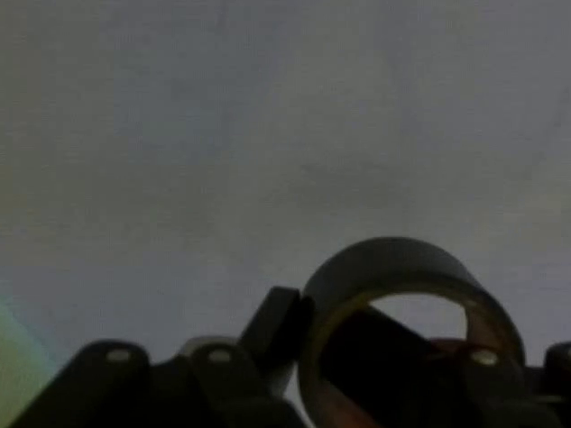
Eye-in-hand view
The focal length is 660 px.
### is the camera less than 44 centimetres away from the spot at pixel x=140, y=206
True or false?
True

### how far between the spot at pixel x=280, y=42 and the spot at pixel x=140, y=206
7.9 centimetres

### What depth would a depth sensor at the camera report for the spot at pixel x=547, y=118?
22.4 centimetres

### Estimate how far the spot at pixel x=547, y=118 lies from the spot at pixel x=176, y=125 in the physical scene.
12.0 centimetres

### In this image, is the spot at pixel x=176, y=125 over 14 centimetres away from the camera? True or false?
True

### depth check: the spot at pixel x=483, y=11 vs the spot at pixel x=63, y=272, which is farther
The spot at pixel x=63, y=272

### How far does the camera sit from the spot at pixel x=280, y=42?
22.0 centimetres

